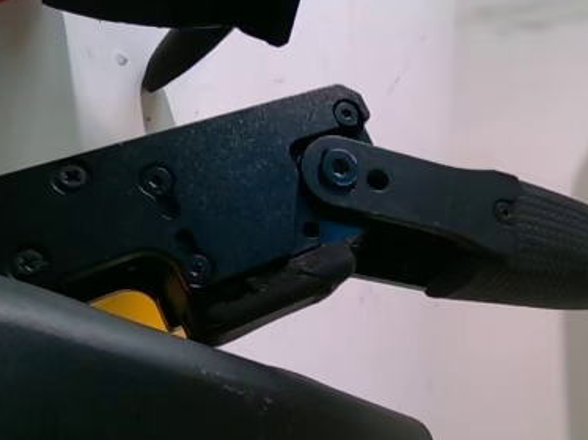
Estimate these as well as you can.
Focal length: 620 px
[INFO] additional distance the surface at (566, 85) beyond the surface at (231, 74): 469 millimetres
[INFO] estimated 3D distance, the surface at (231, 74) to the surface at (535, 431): 495 millimetres
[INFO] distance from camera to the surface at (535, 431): 616 millimetres
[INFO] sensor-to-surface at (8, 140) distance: 221 millimetres
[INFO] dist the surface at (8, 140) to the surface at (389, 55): 457 millimetres
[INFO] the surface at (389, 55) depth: 615 millimetres
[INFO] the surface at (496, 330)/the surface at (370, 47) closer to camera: The surface at (370, 47)
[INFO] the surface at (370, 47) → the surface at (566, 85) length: 400 millimetres
